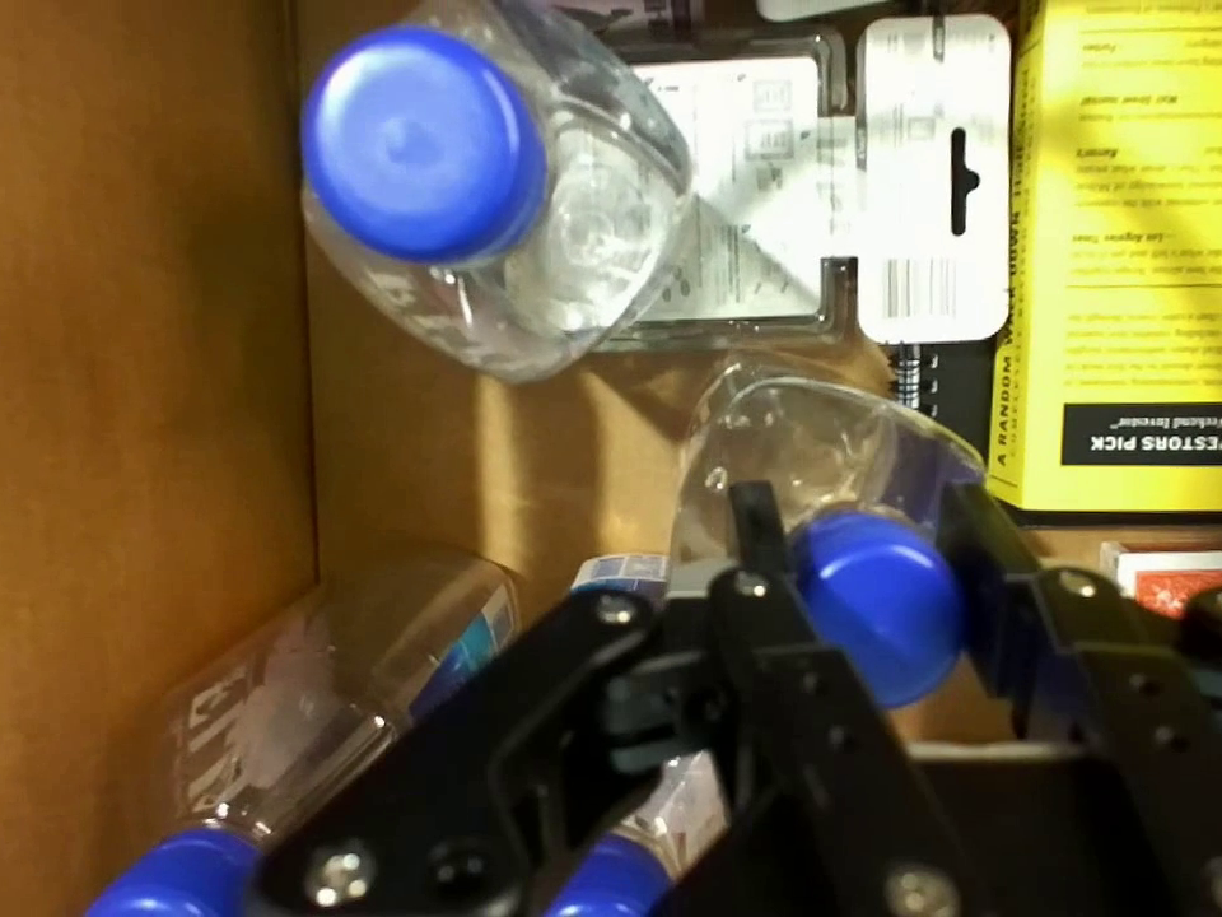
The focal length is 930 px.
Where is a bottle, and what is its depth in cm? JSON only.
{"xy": [495, 157], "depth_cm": 12.2}
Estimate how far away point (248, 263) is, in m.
0.291
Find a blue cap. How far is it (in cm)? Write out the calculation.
Pixel: (421, 144)
Edge pixels: (302, 145), (542, 145)
Apparent size = 542 - 302 = 240 px
True size ~ 3.1 cm
Distance from the camera = focal length * true size / apparent size = 930 * 3.1 / 240 = 12.0 cm
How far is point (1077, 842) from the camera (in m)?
0.085
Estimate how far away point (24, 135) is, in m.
0.198
